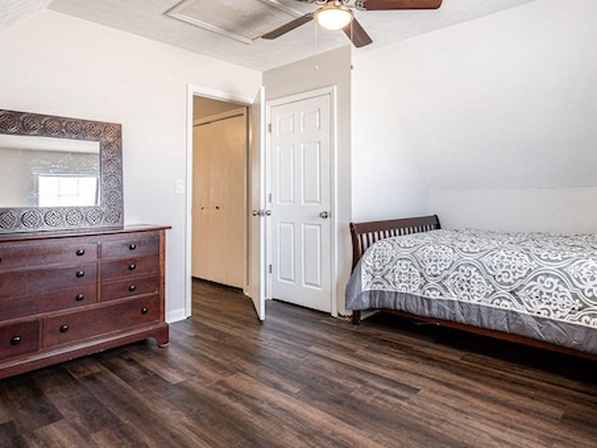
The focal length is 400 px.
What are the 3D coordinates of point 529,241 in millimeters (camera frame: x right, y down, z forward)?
(1885, 141, 3232)

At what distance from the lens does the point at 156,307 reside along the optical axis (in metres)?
2.97

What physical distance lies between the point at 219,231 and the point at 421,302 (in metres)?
2.69

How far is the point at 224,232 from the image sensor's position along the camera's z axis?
4.77 metres

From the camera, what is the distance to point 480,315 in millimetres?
2675

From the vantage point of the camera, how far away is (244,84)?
158 inches

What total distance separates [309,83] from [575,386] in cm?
307

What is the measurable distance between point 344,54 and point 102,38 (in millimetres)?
1965

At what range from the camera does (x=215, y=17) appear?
2888 millimetres

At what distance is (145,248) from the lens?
2898 mm

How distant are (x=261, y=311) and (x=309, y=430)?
5.26ft

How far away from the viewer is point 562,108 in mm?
3187

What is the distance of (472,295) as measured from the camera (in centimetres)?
271

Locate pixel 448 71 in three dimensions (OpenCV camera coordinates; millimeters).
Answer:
(1306, -1326, 3381)

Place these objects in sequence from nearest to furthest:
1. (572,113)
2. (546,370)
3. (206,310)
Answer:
(546,370) < (572,113) < (206,310)

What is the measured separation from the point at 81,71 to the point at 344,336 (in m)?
2.83

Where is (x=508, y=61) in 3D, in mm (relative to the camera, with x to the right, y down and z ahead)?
(1671, -1300, 3087)

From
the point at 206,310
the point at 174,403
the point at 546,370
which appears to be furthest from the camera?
the point at 206,310

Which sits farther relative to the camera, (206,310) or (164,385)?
(206,310)

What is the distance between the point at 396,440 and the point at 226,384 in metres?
1.01

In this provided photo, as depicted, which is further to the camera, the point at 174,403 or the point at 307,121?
the point at 307,121

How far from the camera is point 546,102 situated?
126 inches

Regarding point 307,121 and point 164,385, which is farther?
point 307,121
